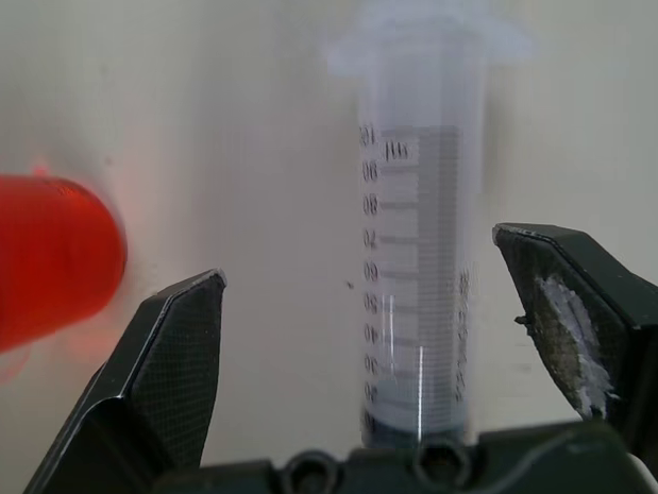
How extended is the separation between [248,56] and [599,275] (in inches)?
4.99

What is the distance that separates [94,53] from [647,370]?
195mm

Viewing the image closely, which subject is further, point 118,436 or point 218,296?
point 218,296

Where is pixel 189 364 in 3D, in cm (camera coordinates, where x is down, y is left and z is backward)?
(2.2, 2.6, -7.8)

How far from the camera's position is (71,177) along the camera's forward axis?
0.171 meters

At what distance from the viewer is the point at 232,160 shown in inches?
5.97

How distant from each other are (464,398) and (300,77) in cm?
11.1

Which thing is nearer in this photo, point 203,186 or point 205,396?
point 205,396

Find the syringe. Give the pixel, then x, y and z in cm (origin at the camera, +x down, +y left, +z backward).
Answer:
(424, 267), at (0.4, -2.1, -9.4)

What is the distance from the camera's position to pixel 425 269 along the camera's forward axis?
9.4 cm

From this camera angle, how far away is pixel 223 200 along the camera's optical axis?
0.154m

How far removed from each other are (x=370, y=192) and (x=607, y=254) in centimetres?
4.8

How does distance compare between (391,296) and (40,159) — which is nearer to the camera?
(391,296)

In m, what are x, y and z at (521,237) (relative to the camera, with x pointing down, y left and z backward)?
(-0.002, -0.041, -0.090)

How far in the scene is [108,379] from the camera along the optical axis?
0.205 ft

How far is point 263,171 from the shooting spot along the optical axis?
0.148 m

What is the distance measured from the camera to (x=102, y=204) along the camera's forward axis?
0.170m

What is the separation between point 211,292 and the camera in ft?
0.310
